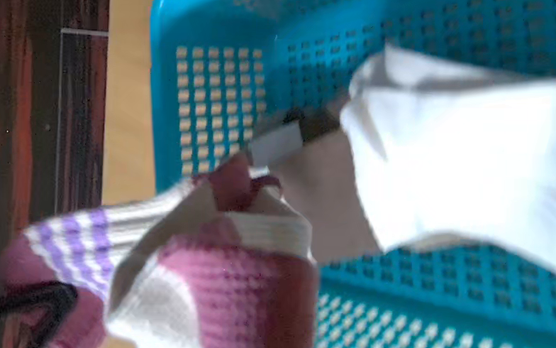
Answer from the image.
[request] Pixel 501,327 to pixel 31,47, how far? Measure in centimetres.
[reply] Approx. 61 cm.
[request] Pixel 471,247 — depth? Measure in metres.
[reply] Approx. 0.30 m.
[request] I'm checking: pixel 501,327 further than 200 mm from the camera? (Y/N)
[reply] Y.
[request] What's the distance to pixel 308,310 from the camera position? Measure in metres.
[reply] Approx. 0.08 m.
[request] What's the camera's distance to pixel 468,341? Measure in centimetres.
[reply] Approx. 29 cm.
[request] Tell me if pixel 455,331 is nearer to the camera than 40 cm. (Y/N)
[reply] Y.
